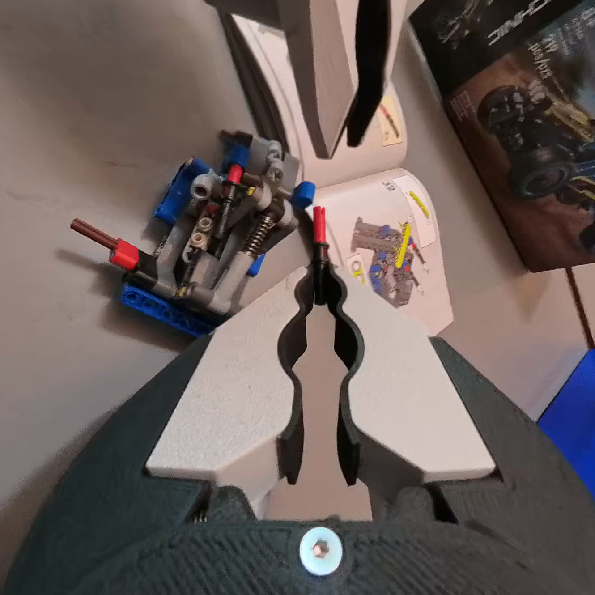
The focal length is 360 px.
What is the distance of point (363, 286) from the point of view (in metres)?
0.12

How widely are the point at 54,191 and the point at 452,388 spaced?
17.3 centimetres

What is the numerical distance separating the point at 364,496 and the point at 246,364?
0.18m

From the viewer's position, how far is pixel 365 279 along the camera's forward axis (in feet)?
0.75

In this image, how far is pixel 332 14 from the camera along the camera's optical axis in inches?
3.98

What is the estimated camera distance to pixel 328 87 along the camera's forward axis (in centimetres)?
11.6

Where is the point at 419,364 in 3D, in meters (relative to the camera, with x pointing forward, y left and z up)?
(0.084, -0.029, -0.016)

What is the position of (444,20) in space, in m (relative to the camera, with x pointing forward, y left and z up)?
(0.274, -0.116, 0.215)

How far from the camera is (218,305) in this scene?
0.475ft

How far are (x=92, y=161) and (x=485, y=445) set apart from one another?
18.7 centimetres

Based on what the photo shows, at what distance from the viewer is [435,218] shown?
26.1 centimetres

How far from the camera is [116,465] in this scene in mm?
66

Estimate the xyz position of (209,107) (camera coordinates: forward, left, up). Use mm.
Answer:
(201, 47, 104)

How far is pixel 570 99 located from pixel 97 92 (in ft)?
0.98

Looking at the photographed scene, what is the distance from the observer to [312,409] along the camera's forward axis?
0.21 meters

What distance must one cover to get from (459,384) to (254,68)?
0.687 feet

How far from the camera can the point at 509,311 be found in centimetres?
32.7
